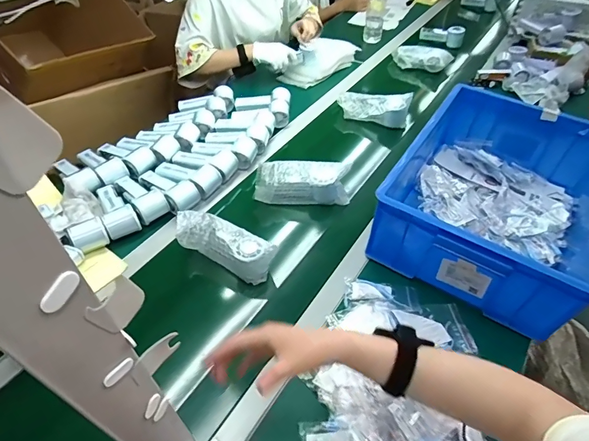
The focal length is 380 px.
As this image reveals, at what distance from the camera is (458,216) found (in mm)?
790

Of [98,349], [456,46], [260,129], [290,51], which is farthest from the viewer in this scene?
[456,46]

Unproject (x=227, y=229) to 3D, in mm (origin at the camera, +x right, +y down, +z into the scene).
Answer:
(-121, 17, 685)

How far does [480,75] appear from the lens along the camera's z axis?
1.21 metres

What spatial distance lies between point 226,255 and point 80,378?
488 millimetres

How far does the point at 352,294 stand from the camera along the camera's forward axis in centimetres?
66.9

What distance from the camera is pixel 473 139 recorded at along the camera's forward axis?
0.92 m

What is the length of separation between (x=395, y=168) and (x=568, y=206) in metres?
0.40

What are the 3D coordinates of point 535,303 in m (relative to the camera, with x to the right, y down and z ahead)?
(0.370, 0.127, 0.583)

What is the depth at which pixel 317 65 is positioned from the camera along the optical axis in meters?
1.17

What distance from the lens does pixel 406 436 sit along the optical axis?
49.6 cm

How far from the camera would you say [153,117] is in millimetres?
1280

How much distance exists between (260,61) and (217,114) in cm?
25.4

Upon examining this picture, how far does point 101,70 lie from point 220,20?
39.6 centimetres

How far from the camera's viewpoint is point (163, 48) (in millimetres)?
1353

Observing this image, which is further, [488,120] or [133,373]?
[488,120]

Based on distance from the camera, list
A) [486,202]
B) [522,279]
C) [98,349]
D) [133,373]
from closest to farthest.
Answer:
[98,349] → [133,373] → [522,279] → [486,202]

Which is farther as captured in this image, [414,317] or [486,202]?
[486,202]

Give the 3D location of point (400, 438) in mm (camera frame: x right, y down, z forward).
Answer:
(138, 285, 494)

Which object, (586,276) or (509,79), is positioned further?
(509,79)

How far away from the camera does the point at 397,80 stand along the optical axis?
53.30 inches

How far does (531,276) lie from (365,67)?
3.100 ft

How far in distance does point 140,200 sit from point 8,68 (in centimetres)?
62.2
